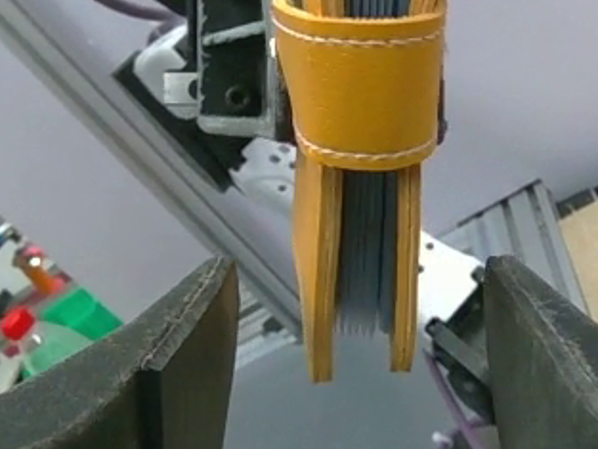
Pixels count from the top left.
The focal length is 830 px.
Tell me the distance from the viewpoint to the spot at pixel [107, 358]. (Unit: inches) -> The spot at pixel [107, 358] sits about 3.9 in away.
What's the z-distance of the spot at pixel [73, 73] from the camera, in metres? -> Roughly 0.762 m from the viewpoint.
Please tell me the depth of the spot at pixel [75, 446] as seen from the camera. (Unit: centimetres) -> 7.1 cm from the camera.
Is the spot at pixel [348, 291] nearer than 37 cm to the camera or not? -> yes
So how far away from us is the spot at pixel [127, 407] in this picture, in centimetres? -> Around 8.5 cm.
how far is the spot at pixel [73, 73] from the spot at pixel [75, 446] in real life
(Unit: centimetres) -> My estimate is 73.1 cm.
